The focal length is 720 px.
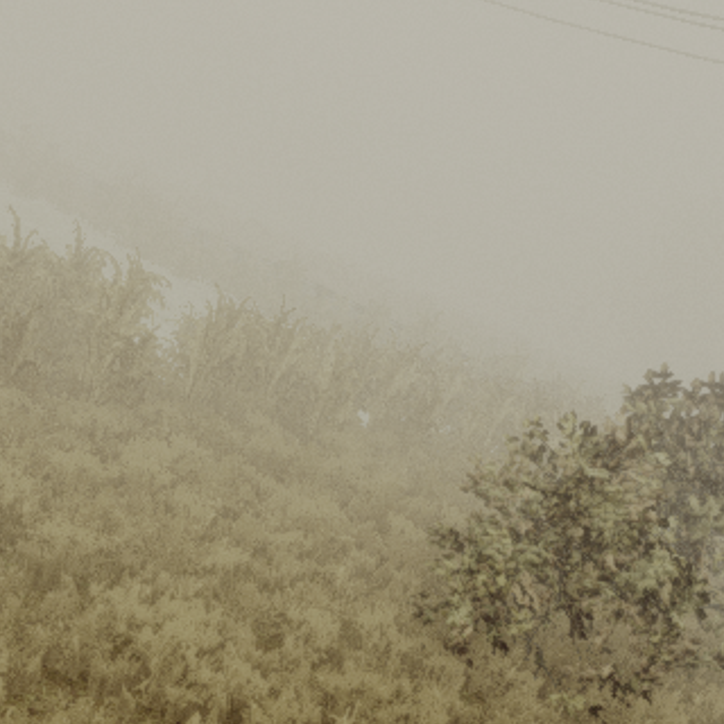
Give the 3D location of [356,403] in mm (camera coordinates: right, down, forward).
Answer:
(-44, 925, 14947)

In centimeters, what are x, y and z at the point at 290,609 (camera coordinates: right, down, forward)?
(-59, 214, 613)

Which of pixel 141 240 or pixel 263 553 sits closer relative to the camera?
pixel 263 553

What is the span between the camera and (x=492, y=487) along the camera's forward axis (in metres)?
6.82

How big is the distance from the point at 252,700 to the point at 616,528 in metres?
3.75

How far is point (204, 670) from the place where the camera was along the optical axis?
16.2 feet

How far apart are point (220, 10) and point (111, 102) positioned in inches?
485

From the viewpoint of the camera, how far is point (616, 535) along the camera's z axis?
21.7 feet

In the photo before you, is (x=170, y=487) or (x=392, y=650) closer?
(x=392, y=650)

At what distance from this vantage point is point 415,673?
5.96 metres

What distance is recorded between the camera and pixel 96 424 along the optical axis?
8.91 meters

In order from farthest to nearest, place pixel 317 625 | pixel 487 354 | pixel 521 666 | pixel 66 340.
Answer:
pixel 487 354 → pixel 66 340 → pixel 521 666 → pixel 317 625

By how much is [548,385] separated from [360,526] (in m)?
15.8

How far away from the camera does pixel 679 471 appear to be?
8.26 m

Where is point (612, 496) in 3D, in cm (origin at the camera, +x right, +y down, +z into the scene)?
(225, 121, 614)

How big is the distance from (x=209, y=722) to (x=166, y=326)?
16.4 metres

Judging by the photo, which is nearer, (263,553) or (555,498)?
(555,498)

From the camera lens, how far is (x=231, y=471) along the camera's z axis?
9.00 meters

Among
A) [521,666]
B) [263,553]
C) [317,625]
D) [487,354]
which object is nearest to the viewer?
[317,625]
